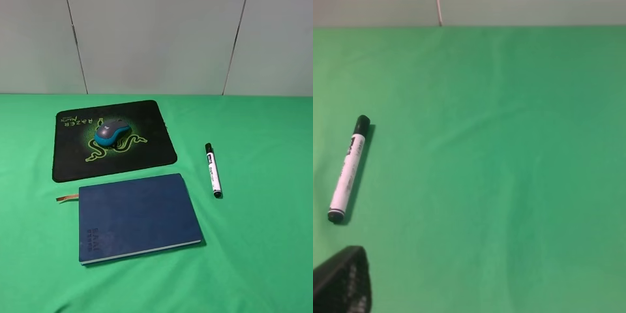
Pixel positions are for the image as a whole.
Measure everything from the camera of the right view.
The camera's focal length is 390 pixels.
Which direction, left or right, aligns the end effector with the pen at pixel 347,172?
Left.
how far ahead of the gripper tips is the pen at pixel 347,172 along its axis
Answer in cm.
Around 29.8 cm.
